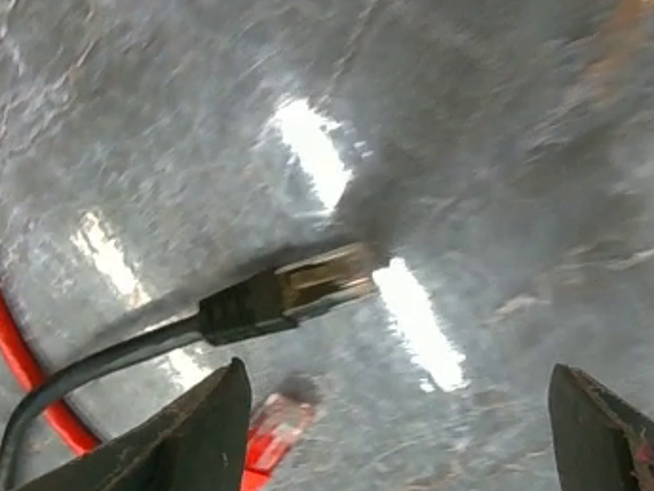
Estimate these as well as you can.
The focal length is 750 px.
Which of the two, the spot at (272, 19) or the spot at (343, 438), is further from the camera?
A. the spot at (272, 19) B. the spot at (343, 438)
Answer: B.
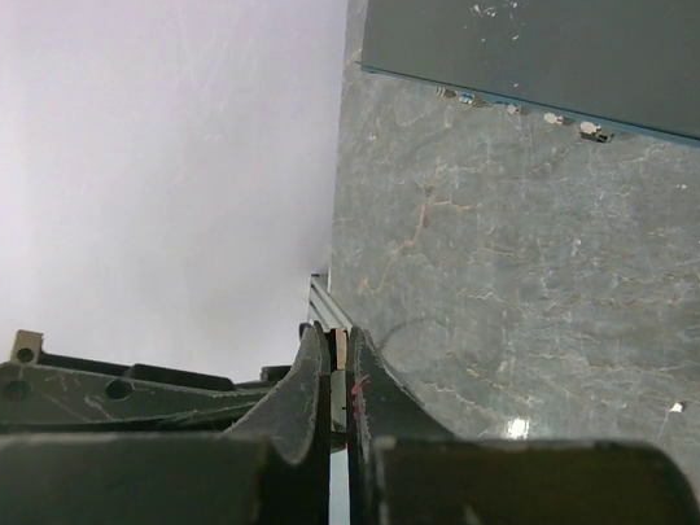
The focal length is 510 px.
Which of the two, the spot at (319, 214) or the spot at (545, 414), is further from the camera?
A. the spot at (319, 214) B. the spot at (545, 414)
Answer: A.
